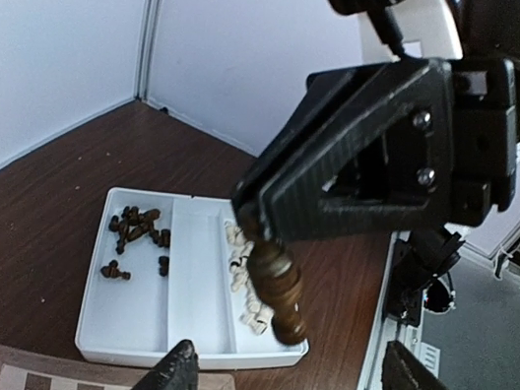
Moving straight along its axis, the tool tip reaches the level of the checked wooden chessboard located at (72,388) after 8.0 cm.
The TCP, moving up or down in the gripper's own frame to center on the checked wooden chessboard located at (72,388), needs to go 21.2 cm down.
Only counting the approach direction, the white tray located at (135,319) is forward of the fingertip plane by 20.0 cm.
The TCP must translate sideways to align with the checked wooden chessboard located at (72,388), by 23.0 cm left.
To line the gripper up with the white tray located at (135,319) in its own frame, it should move 19.5 cm left and 21.6 cm down.
